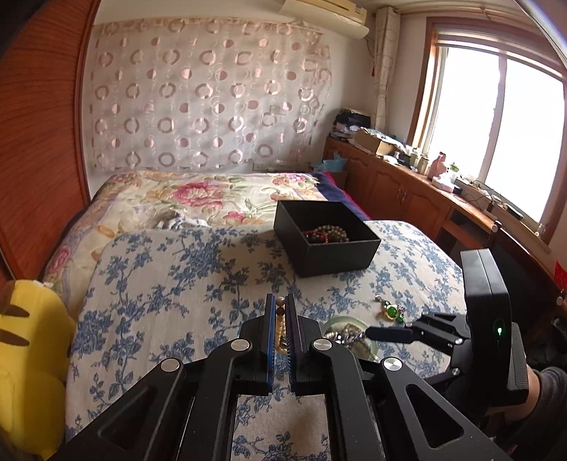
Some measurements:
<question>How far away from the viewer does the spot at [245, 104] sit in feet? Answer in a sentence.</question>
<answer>The camera is 5.9 feet from the spot at [245, 104].</answer>
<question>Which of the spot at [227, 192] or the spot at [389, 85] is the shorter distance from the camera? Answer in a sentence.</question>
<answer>I'd say the spot at [227, 192].</answer>
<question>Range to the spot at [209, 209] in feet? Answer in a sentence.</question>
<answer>I'd estimate 3.2 feet.</answer>
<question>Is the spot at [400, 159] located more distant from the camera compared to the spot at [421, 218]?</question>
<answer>yes</answer>
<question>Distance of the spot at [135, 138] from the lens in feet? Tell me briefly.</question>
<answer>Roughly 5.1 feet from the viewpoint.</answer>
